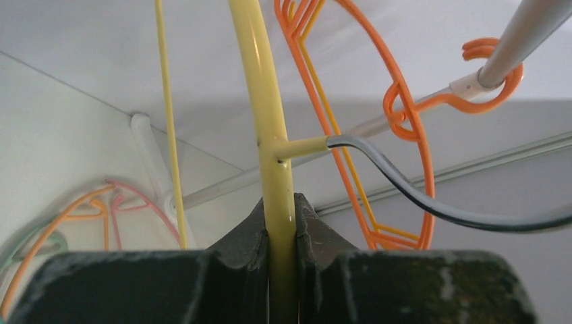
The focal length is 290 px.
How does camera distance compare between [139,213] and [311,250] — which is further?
[139,213]

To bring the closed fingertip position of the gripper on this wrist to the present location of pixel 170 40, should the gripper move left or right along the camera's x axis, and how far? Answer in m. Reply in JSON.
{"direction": "left", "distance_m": 0.166}

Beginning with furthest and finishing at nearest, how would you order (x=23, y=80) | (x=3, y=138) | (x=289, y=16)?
(x=23, y=80), (x=3, y=138), (x=289, y=16)

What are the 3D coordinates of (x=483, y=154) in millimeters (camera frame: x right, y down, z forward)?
(544, -23, 796)

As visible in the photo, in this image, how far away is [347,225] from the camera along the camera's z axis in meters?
0.990

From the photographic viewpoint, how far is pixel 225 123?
1.946 ft

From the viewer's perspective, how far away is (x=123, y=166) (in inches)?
19.88

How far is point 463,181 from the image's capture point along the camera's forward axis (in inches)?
32.91

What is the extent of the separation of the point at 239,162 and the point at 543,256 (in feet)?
2.497

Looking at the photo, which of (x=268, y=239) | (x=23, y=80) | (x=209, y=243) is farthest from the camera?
(x=209, y=243)

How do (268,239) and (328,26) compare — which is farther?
(328,26)

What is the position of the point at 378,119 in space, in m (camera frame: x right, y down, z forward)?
(0.106, -0.051, 0.337)

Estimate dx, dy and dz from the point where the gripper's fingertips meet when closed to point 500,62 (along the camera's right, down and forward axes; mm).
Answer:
(161, -93, 66)

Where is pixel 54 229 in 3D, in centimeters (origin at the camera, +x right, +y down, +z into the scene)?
(-31.4, 8.9, 38.5)

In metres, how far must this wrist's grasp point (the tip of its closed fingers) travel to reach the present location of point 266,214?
0.049

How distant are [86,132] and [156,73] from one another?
0.498 ft

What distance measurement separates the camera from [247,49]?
0.100 m

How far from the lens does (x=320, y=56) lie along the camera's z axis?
0.458 m

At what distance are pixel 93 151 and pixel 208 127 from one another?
0.209 m

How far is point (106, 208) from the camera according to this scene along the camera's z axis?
1.474ft

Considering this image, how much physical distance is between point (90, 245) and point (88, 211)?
0.050 meters

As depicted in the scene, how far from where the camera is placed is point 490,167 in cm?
81.0

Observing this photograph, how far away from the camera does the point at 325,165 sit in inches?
30.75

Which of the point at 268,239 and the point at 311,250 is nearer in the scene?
the point at 311,250

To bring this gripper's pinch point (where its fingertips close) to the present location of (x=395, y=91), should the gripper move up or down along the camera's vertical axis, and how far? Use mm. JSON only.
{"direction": "up", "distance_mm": 86}

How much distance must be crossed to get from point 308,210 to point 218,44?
38.2 centimetres

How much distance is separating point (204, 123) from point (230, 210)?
21.6 centimetres
